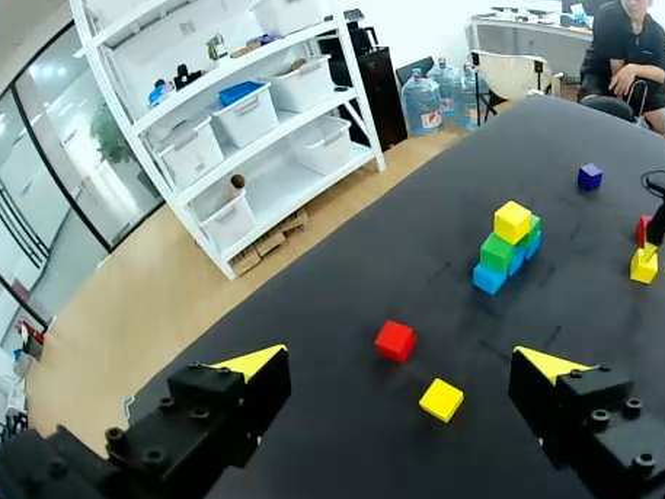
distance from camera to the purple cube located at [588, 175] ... 34.1 centimeters.
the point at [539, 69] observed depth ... 104.6 centimeters.
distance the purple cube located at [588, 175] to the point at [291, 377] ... 51.9 centimeters.
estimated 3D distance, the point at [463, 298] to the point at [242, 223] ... 138.4 centimeters.
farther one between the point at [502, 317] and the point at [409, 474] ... The point at [502, 317].
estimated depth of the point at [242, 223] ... 155.2 centimeters.
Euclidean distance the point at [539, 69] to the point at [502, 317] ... 145.1 centimeters.
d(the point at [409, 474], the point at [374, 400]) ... 8.9 centimeters.
